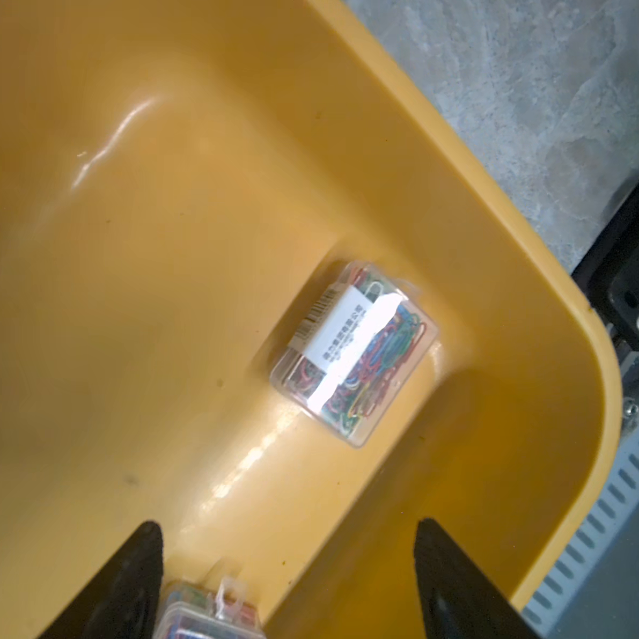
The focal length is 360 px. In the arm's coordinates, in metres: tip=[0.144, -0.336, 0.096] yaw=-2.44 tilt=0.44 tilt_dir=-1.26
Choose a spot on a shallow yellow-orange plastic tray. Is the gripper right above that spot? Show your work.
Shallow yellow-orange plastic tray: at (85, 189)
Going straight down, the gripper lands at: (258, 429)
Error right in the image: about -0.072 m
Error up in the image: about 0.103 m
Image right, in the arm's axes = (cos(yaw), sin(yaw)) = (cos(-2.44), sin(-2.44)) = (-0.764, -0.645)
Image up, in the arm's axes = (-sin(yaw), cos(yaw)) = (0.645, -0.764)
Move = error right * image right + error up * image up = -0.072 * (-0.764, -0.645) + 0.103 * (0.645, -0.764) = (0.121, -0.032) m
Goal = tip + move = (0.144, -0.336) + (0.121, -0.032) = (0.265, -0.368) m
Length of the move = sqrt(0.121^2 + (-0.032)^2) = 0.125 m
Lined up (within 0.02 m)? 0.125 >= 0.02, so no
